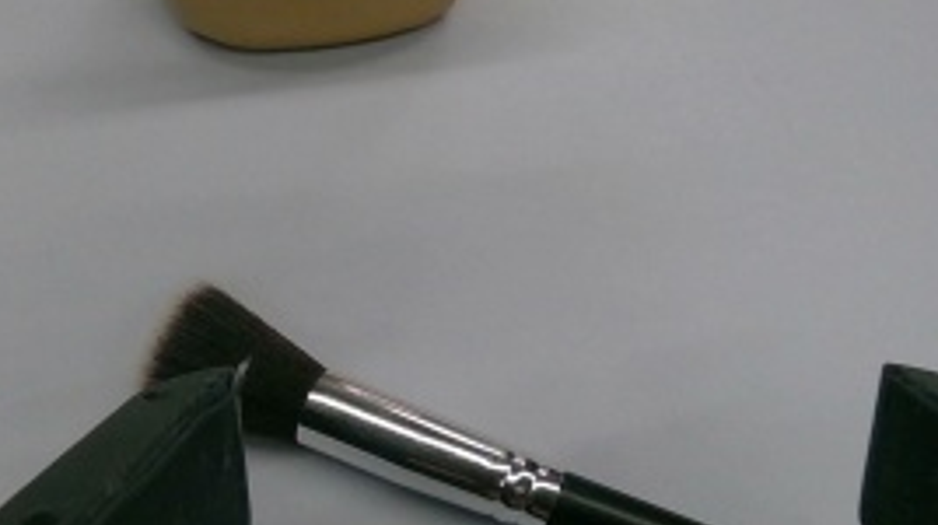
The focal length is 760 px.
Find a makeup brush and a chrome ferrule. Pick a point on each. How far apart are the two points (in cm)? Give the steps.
Makeup brush: pixel (309, 407), depth: about 13.3 cm
Chrome ferrule: pixel (386, 439), depth: about 13.3 cm
Gap across the image: about 1.5 cm
Depth gap = 13.3 - 13.3 = 0.0 cm
Distance = sqrt(gap across the image^2 + depth gap^2) = sqrt(1.5^2 + 0.0^2) = 1.5 cm
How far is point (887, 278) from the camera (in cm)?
17.8
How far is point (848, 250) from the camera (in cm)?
18.1
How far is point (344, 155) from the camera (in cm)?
18.0
